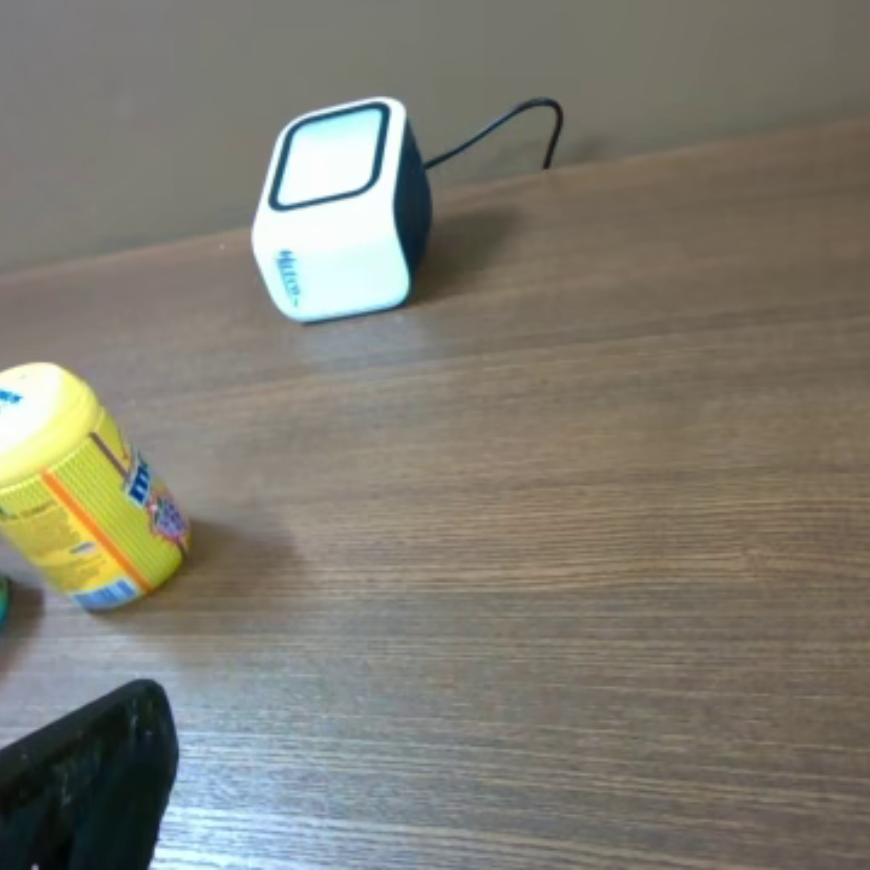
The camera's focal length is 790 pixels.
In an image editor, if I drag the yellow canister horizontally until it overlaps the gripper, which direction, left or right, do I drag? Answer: right
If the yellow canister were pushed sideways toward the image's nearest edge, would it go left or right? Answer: left
